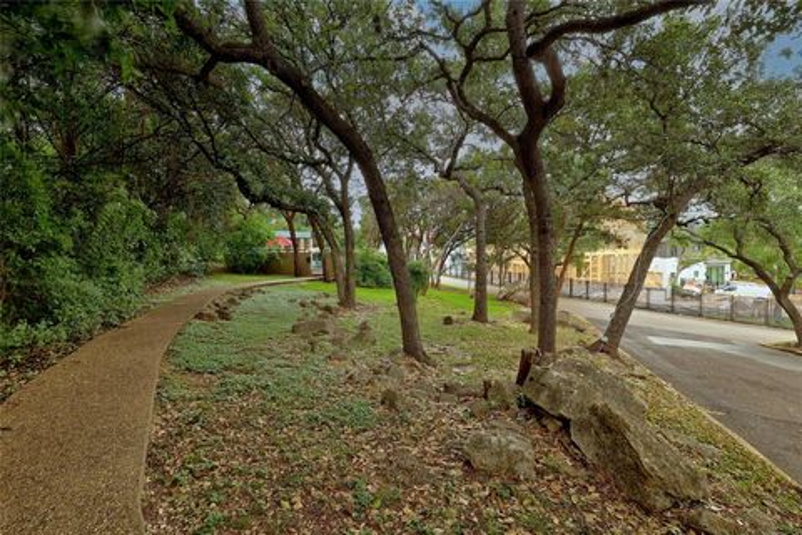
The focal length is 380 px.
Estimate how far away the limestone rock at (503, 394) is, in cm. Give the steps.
Edges: (499, 380), (499, 408)
Physical size ≈ 28.2 cm
Apparent size = 408 - 380 = 28 px
Depth = focal length · physical size / apparent size = 380 · 28.2 / 28 = 382.7 cm
